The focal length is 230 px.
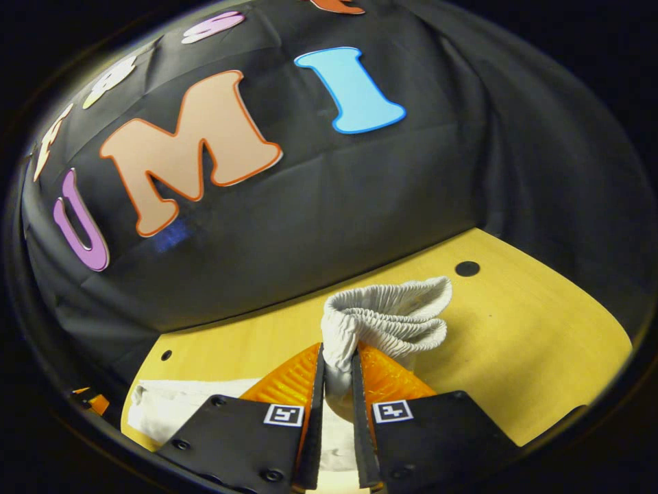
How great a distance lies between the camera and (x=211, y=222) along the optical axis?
0.388 m

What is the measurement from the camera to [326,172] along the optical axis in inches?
14.95

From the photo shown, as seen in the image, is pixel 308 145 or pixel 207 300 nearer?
pixel 308 145

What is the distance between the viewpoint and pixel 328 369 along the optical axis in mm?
112

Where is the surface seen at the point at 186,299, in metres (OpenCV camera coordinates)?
(-0.364, 0.149, 0.459)

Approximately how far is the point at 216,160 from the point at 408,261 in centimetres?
47.5

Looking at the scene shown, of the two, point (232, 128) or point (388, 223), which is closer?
point (232, 128)

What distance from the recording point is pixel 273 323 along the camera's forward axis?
0.430 metres

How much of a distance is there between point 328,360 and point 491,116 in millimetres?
699

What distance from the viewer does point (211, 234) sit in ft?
1.308

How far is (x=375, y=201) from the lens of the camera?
42.2cm

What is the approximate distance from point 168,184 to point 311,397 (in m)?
0.458

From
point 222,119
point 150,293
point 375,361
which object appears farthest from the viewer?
point 150,293

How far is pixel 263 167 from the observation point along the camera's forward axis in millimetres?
356

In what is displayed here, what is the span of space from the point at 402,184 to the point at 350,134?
0.156 meters

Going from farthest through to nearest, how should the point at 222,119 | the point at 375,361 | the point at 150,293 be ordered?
1. the point at 150,293
2. the point at 222,119
3. the point at 375,361

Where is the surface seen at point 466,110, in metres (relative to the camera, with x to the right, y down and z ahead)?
(0.333, -0.386, 0.355)

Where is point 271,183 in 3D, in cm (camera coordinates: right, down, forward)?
(-10.5, -13.0, 37.3)

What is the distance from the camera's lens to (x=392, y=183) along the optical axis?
0.411m

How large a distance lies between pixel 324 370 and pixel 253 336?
1.181ft

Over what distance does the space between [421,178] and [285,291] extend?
16.23 inches

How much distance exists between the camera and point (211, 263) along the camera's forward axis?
426mm

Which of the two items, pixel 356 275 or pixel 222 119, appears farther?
pixel 356 275
